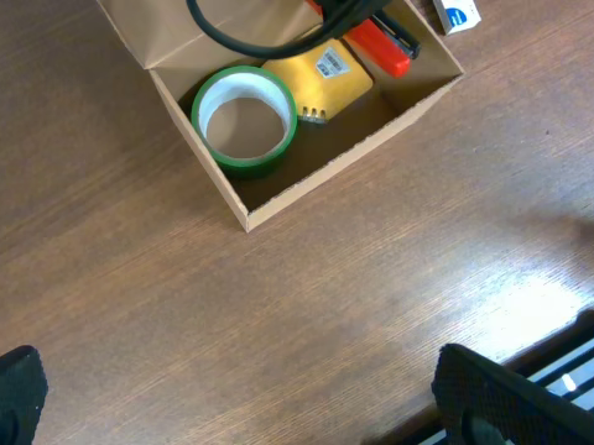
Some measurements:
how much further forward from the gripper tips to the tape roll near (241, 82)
The approach depth from the fingertips to the tape roll near (241, 82) is about 31.1 cm.
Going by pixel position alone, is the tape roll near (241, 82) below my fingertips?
Nope.
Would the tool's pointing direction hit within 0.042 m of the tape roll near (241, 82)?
Yep.
